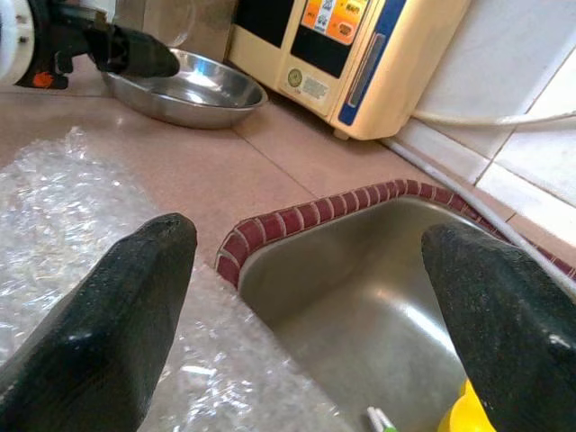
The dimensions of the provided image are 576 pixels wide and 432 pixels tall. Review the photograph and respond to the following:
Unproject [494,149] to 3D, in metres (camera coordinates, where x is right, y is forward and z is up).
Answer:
(0.252, 0.430, 0.071)

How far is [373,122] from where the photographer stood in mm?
371

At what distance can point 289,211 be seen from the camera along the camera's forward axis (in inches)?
10.08

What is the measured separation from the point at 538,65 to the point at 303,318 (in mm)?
375

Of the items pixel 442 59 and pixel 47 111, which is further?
pixel 442 59

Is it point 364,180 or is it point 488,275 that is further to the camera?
point 364,180

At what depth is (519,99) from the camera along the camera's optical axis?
40.5cm

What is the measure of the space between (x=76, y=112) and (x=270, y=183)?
0.523ft

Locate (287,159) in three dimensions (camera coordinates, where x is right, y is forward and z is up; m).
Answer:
(0.000, 0.328, 0.045)

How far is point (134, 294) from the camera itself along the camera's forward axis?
6.2 centimetres

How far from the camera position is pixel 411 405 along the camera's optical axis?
0.344 metres

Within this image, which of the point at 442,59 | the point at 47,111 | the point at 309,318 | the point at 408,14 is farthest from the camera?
the point at 442,59

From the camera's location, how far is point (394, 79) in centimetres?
34.6

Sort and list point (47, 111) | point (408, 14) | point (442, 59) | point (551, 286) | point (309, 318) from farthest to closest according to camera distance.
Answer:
1. point (442, 59)
2. point (309, 318)
3. point (408, 14)
4. point (47, 111)
5. point (551, 286)

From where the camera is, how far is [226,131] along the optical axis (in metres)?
0.333

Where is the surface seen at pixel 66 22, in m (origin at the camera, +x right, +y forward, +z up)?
(-0.136, 0.218, 0.114)

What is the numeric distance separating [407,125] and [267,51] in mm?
214

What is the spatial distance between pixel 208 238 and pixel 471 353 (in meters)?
0.155

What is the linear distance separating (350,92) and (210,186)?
0.190 metres

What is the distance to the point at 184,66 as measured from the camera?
388 millimetres

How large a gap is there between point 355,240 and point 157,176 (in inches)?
7.65

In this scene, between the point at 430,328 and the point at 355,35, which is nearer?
the point at 355,35

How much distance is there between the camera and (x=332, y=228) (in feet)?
0.950
